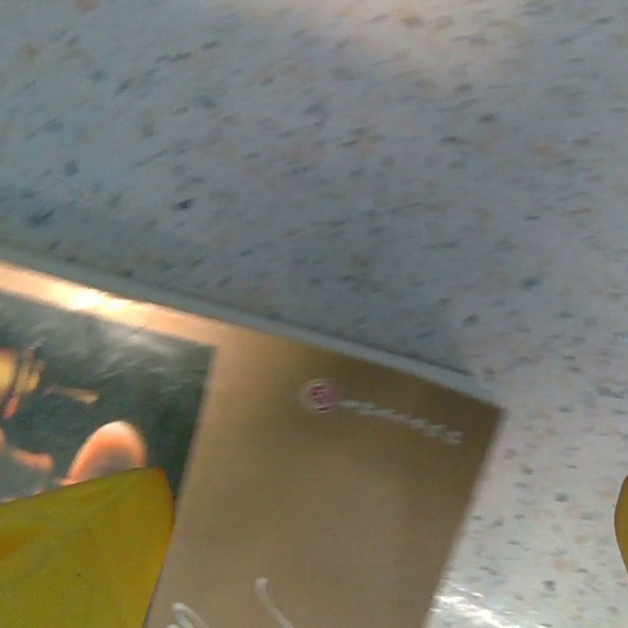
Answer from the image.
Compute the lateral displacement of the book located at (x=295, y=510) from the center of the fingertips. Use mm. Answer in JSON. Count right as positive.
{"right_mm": -22}
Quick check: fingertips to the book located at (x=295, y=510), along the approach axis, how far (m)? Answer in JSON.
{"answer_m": 0.015}
